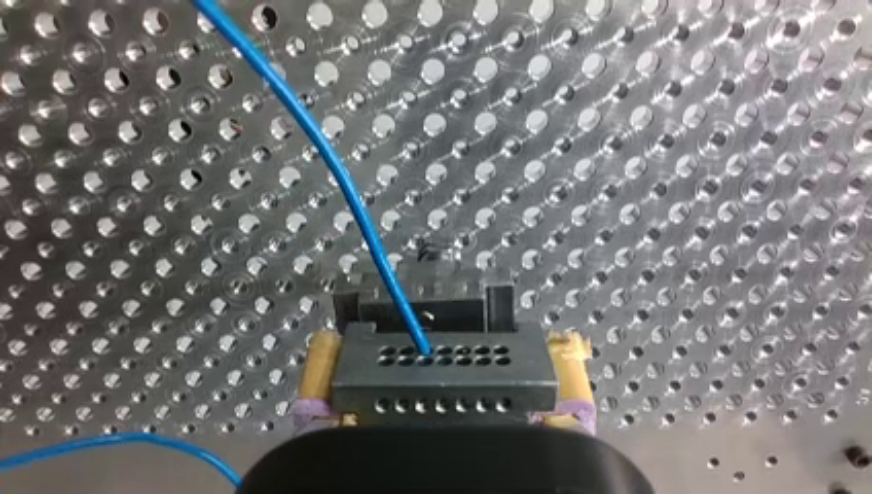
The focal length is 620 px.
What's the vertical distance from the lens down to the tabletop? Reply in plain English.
It's 9.5 inches up.
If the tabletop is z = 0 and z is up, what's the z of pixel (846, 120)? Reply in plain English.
Its height is 0.0 inches.
